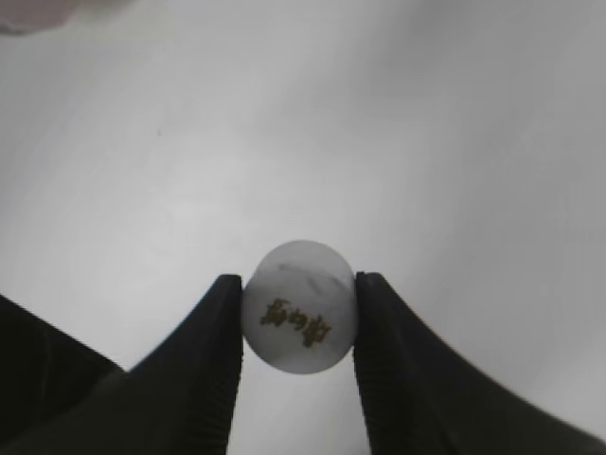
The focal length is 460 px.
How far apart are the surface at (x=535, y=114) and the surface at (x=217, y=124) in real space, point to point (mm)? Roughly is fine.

Approximately 179 mm.

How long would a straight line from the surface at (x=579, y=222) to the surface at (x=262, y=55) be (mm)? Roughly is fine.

Approximately 204 mm.

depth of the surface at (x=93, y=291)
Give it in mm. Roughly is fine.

Approximately 296 mm.

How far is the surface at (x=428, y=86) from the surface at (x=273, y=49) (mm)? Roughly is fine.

Approximately 89 mm.

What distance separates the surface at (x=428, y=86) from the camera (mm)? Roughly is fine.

Approximately 259 mm.

